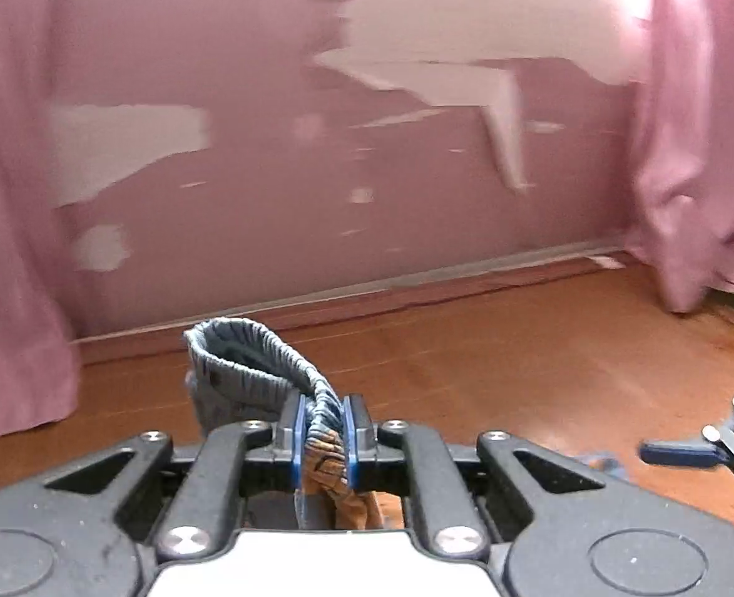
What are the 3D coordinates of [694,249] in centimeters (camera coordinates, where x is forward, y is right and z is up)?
(57.9, 50.5, 7.1)

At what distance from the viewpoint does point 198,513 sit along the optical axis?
0.207 ft

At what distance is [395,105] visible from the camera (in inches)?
22.55

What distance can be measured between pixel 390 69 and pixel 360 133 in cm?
9.6

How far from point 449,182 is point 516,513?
0.618m

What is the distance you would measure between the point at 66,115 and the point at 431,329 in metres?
0.510

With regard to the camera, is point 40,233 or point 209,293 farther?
point 209,293

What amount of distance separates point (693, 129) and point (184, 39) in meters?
0.764

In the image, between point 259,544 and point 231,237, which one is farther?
point 231,237

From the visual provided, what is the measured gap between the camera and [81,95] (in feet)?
1.389

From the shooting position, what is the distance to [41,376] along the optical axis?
0.407m

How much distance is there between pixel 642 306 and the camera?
0.609 meters

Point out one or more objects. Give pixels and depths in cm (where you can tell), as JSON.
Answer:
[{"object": "ribbed elastic waistband", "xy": [250, 353]}, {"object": "wooden floor", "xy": [507, 359], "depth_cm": 50.6}]

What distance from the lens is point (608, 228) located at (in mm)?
813

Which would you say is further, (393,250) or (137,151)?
(393,250)

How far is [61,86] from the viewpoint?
16.07 inches

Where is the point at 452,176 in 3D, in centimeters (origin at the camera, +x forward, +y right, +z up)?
(64.6, 12.5, 17.3)

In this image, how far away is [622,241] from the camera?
0.799 meters
